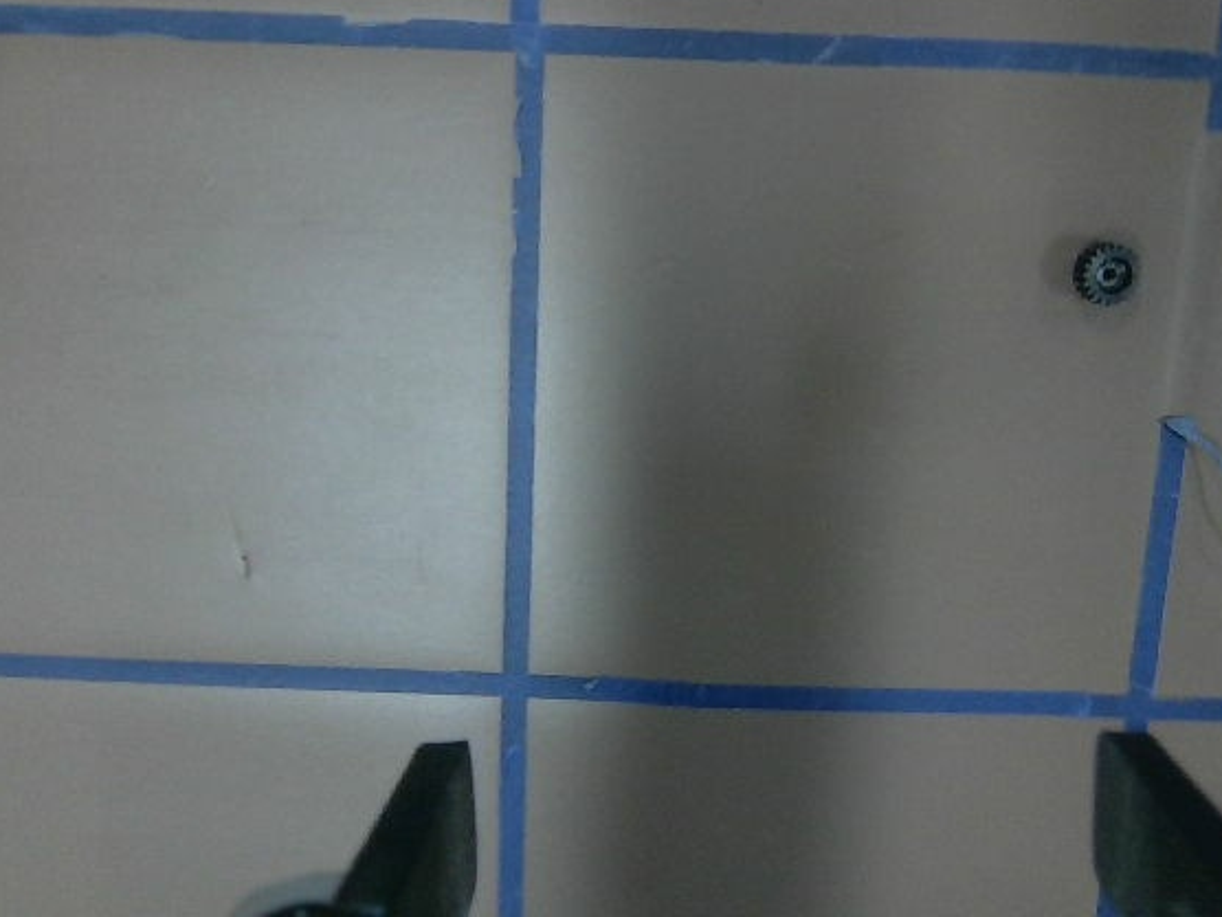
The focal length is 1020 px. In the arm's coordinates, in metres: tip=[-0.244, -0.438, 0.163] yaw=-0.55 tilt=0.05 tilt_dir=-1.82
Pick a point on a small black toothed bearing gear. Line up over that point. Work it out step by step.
Small black toothed bearing gear: at (1104, 267)
Going straight down, the gripper lands at: (728, 461)
Gap right in the image ≈ 0.129 m
Gap up in the image ≈ 0.066 m
Image right, in the arm's axes = (cos(yaw), sin(yaw)) = (cos(-0.55), sin(-0.55)) = (0.853, -0.523)
Image up, in the arm's axes = (-sin(yaw), cos(yaw)) = (0.523, 0.853)
Move = gap right * image right + gap up * image up = 0.129 * (0.853, -0.523) + 0.066 * (0.523, 0.853) = (0.145, -0.011) m
New position = tip + move = (-0.244, -0.438) + (0.145, -0.011) = (-0.099, -0.449) m
Distance to move = sqrt(0.145^2 + (-0.011)^2) = 0.145 m
Already lined up (within 0.02 m)? 0.145 >= 0.02, so no
